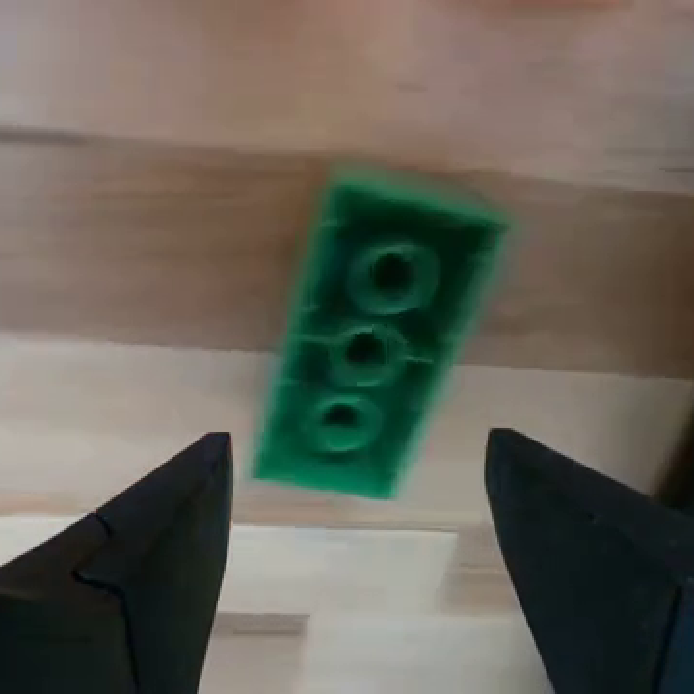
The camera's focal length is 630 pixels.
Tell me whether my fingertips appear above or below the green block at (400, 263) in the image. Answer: below
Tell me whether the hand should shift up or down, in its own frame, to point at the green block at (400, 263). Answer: up
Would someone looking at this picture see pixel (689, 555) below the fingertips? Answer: yes
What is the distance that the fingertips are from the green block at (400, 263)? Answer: around 3.6cm
